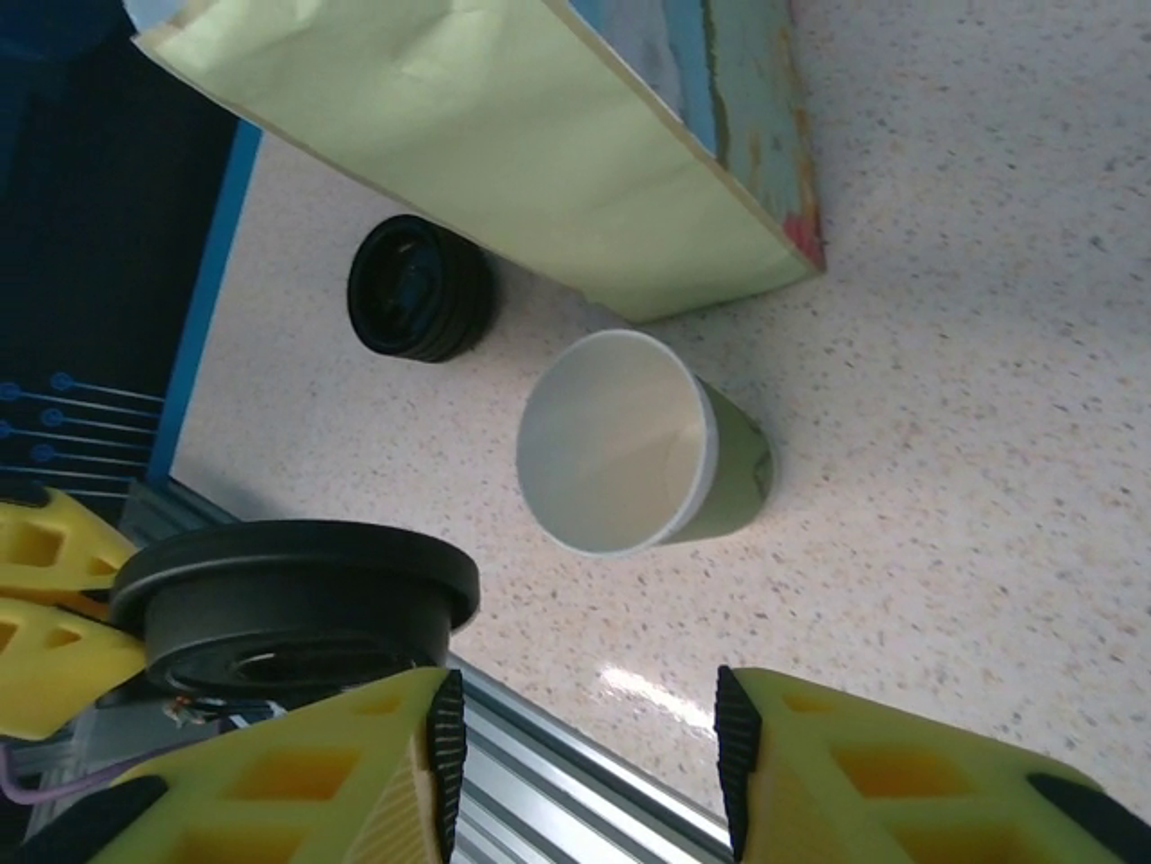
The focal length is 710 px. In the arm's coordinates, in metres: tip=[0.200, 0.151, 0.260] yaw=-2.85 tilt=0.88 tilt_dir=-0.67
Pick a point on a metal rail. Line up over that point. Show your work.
Metal rail: at (594, 792)
Going straight down, the gripper lands at: (932, 627)
Error right in the picture ≈ -0.175 m
Error up in the picture ≈ -0.088 m
Picture right, in the arm's axes = (cos(yaw), sin(yaw)) = (cos(-2.85), sin(-2.85)) = (-0.958, -0.287)
Picture up, in the arm's axes = (-sin(yaw), cos(yaw)) = (0.287, -0.958)
Move = error right * picture right + error up * picture up = -0.175 * (-0.958, -0.287) + (-0.088) * (0.287, -0.958) = (0.142, 0.135) m
Goal = tip + move = (0.200, 0.151) + (0.142, 0.135) = (0.342, 0.286) m
Length of the move = sqrt(0.142^2 + 0.135^2) = 0.196 m
Lined up before the move (within 0.02 m)? 0.196 >= 0.02, so no
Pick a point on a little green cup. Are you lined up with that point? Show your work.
Little green cup: at (621, 441)
Going straight down, the gripper lands at: (932, 627)
Error right in the picture ≈ -0.121 m
Error up in the picture ≈ 0.087 m
Picture right, in the arm's axes = (cos(yaw), sin(yaw)) = (cos(-2.85), sin(-2.85)) = (-0.958, -0.287)
Picture up, in the arm's axes = (-sin(yaw), cos(yaw)) = (0.287, -0.958)
Move = error right * picture right + error up * picture up = -0.121 * (-0.958, -0.287) + 0.087 * (0.287, -0.958) = (0.141, -0.049) m
Goal = tip + move = (0.200, 0.151) + (0.141, -0.049) = (0.341, 0.102) m
Length of the move = sqrt(0.141^2 + (-0.049)^2) = 0.149 m
Lined up (within 0.02 m)? 0.149 >= 0.02, so no
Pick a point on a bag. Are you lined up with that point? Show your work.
Bag: at (506, 126)
Going straight down, the gripper lands at: (932, 627)
Error right in the picture ≈ -0.076 m
Error up in the picture ≈ 0.161 m
Picture right, in the arm's axes = (cos(yaw), sin(yaw)) = (cos(-2.85), sin(-2.85)) = (-0.958, -0.287)
Picture up, in the arm's axes = (-sin(yaw), cos(yaw)) = (0.287, -0.958)
Move = error right * picture right + error up * picture up = -0.076 * (-0.958, -0.287) + 0.161 * (0.287, -0.958) = (0.119, -0.132) m
Goal = tip + move = (0.200, 0.151) + (0.119, -0.132) = (0.319, 0.019) m
Length of the move = sqrt(0.119^2 + (-0.132)^2) = 0.178 m
Lined up (within 0.02 m)? 0.178 >= 0.02, so no
